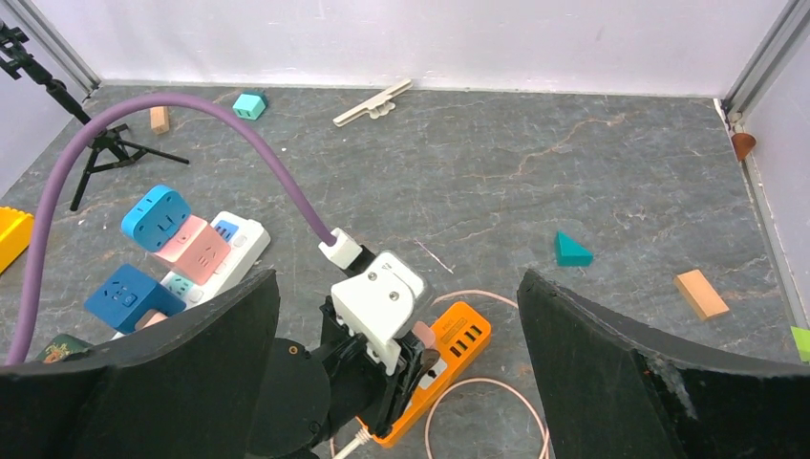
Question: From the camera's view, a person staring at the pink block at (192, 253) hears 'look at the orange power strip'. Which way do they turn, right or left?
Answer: Right.

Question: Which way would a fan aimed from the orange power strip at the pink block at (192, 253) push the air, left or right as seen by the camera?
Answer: Left.

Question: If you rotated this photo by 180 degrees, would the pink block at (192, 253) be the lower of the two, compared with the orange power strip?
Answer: Yes.

